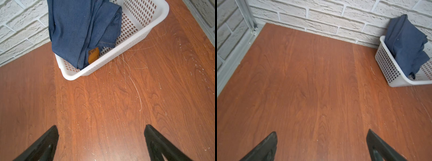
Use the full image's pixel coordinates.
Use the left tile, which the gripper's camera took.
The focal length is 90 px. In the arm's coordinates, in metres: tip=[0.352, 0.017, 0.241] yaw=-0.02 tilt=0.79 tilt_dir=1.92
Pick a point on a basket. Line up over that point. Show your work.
Basket: at (137, 34)
Where the gripper would land: (123, 112)
Error right in the image ≈ 0.060 m
Error up in the image ≈ 0.192 m
Image right, in the arm's axes = (cos(yaw), sin(yaw)) = (cos(-0.02), sin(-0.02)) = (1.000, -0.020)
Image up, in the arm's axes = (-sin(yaw), cos(yaw)) = (0.020, 1.000)
Move = error right * image right + error up * image up = 0.060 * (1.000, -0.020) + 0.192 * (0.020, 1.000) = (0.064, 0.191) m
Target = tip + move = (0.352, 0.017) + (0.064, 0.191) = (0.416, 0.208) m
Distance to move = sqrt(0.064^2 + 0.191^2) = 0.201 m
Lined up before the move (within 0.02 m)? 0.201 >= 0.02, so no
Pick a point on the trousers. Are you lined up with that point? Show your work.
Trousers: at (81, 27)
Where the gripper would land: (123, 112)
Error right in the image ≈ -0.114 m
Error up in the image ≈ 0.261 m
Image right, in the arm's axes = (cos(yaw), sin(yaw)) = (cos(-0.02), sin(-0.02)) = (1.000, -0.020)
Image up, in the arm's axes = (-sin(yaw), cos(yaw)) = (0.020, 1.000)
Move = error right * image right + error up * image up = -0.114 * (1.000, -0.020) + 0.261 * (0.020, 1.000) = (-0.109, 0.263) m
Target = tip + move = (0.352, 0.017) + (-0.109, 0.263) = (0.243, 0.280) m
Distance to move = sqrt((-0.109)^2 + 0.263^2) = 0.285 m
Lined up (within 0.02 m)? 0.285 >= 0.02, so no
